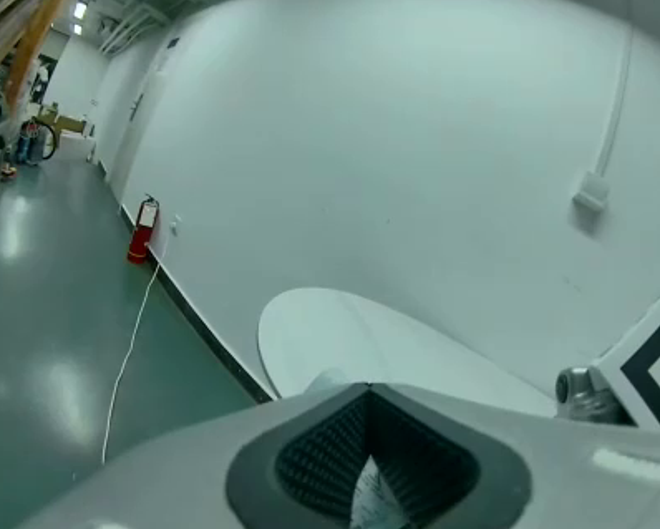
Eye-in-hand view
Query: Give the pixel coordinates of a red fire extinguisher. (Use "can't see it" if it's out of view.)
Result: (143, 229)
